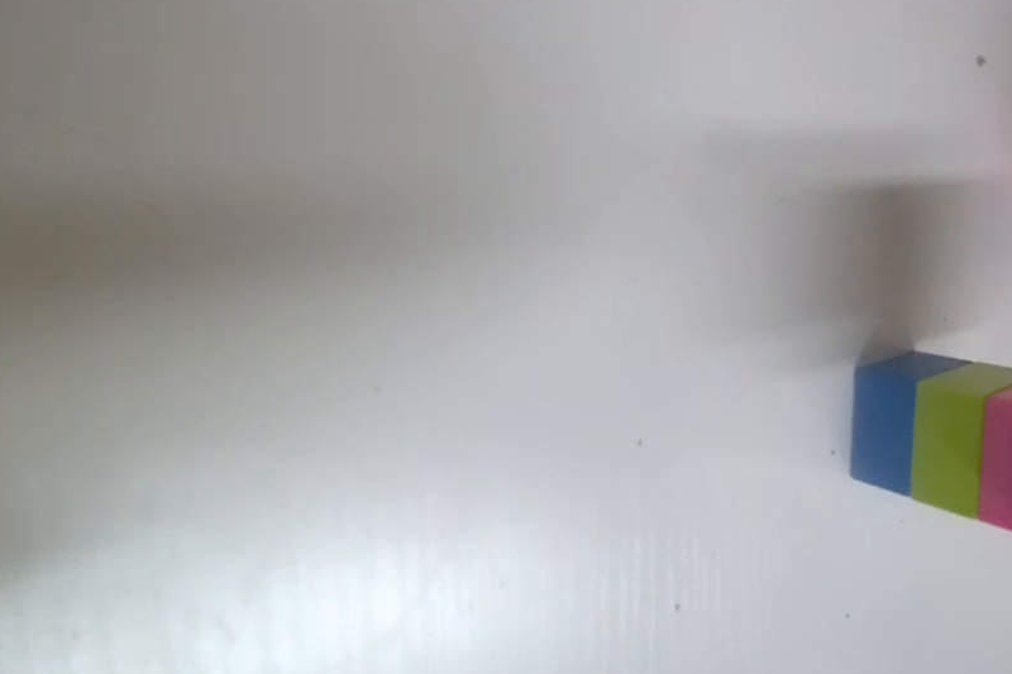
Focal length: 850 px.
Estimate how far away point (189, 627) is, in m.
0.14
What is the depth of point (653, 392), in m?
0.19
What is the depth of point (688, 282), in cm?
19.3
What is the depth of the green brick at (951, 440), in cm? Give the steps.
True size ≈ 3.7 cm
Edge pixels: (926, 502), (984, 365)
Size in the image = √((984 - 926)² + (502 - 365)²) = 149 px
Distance = focal length × true size / size in the image = 850 × 3.7 / 149 = 21.1 cm
